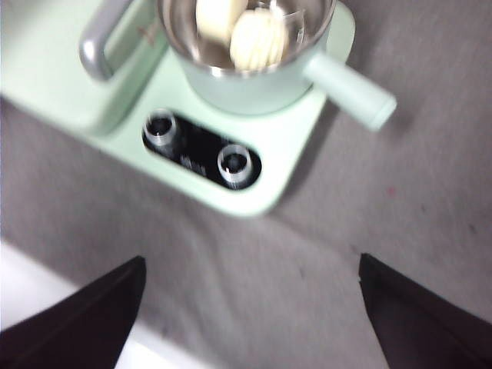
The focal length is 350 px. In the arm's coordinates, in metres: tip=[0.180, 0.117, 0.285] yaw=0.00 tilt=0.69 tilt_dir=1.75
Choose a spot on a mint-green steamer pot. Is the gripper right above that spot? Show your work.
Mint-green steamer pot: pixel (265, 91)
Spot straight below the gripper: (286, 284)
Offset right in the image ≈ -0.011 m
Offset up in the image ≈ 0.163 m
Image right, in the arm's axes = (cos(yaw), sin(yaw)) = (cos(0.00), sin(0.00)) = (1.000, 0.000)
Image up, in the arm's axes = (-sin(yaw), cos(yaw)) = (0.000, 1.000)
Move = offset right × image right + offset up × image up = -0.011 × (1.000, 0.000) + 0.163 × (0.000, 1.000) = (-0.011, 0.163) m
Target = tip + move = (0.180, 0.117) + (-0.011, 0.163) = (0.169, 0.280) m
Distance to move = √((-0.011)² + 0.163²) = 0.163 m
Lined up (within 0.02 m)? 0.163 ≥ 0.02, so no
